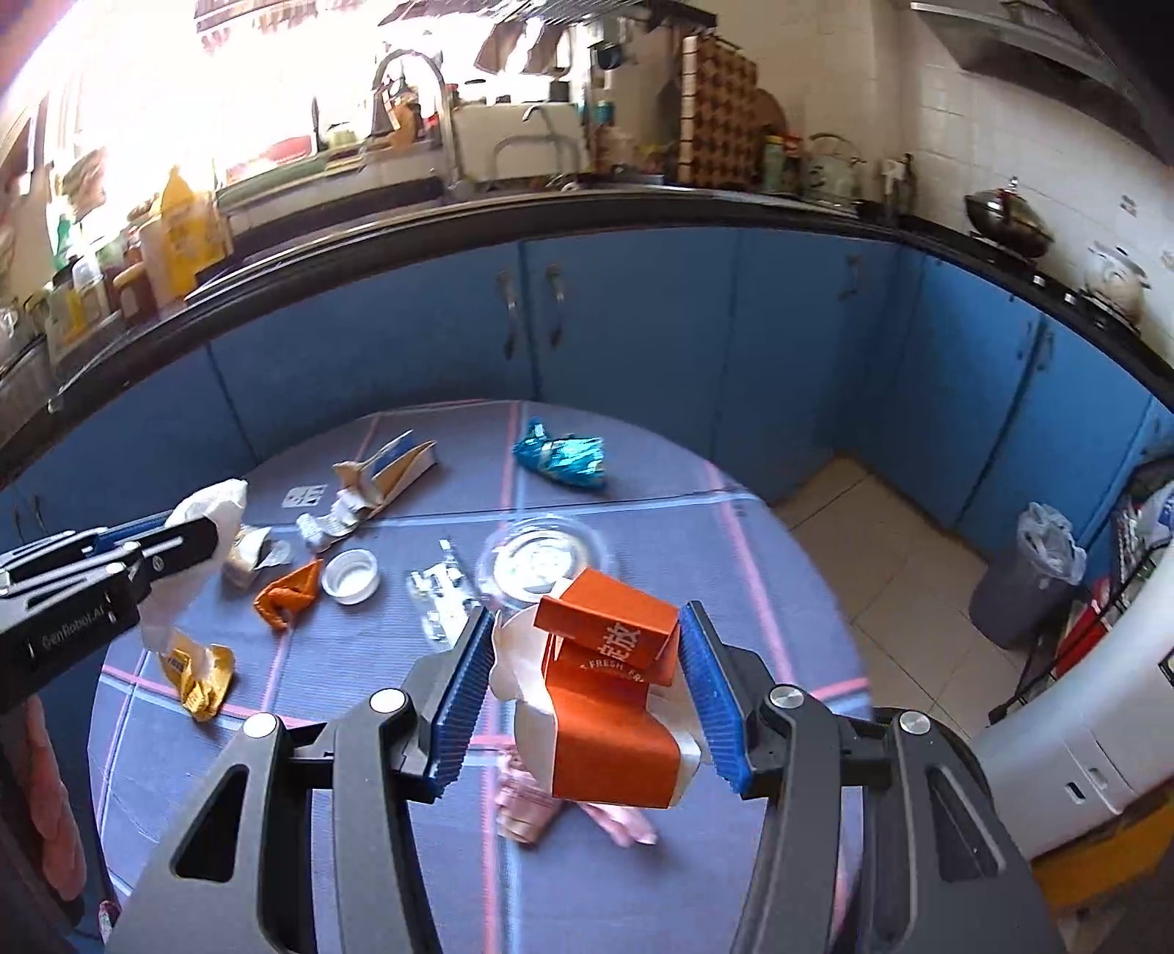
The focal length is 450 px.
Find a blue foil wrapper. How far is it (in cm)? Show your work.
Position in the image: (564, 456)
Edges: (554, 481), (568, 435)
Span in the image = sqrt((568 - 554)**2 + (481 - 435)**2) = 48 px
Physical span ~ 3.8 cm
Distance from the camera = focal length * physical span / span in the image = 450 * 3.8 / 48 = 35.6 cm
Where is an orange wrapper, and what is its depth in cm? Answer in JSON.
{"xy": [285, 590], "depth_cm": 25.0}
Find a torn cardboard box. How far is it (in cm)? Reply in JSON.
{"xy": [389, 470], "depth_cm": 32.9}
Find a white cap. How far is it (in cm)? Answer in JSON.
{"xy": [351, 574], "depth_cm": 28.0}
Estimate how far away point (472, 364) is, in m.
0.524
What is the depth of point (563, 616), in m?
0.102
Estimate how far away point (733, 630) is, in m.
0.247
